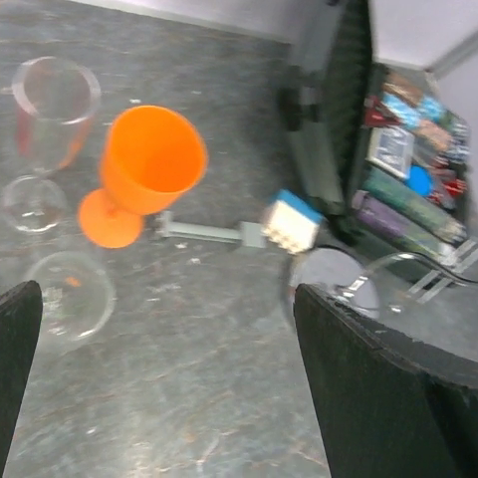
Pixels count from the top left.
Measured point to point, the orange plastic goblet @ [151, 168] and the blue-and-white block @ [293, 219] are 22.8 cm apart.
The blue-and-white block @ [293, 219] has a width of 7.5 cm.
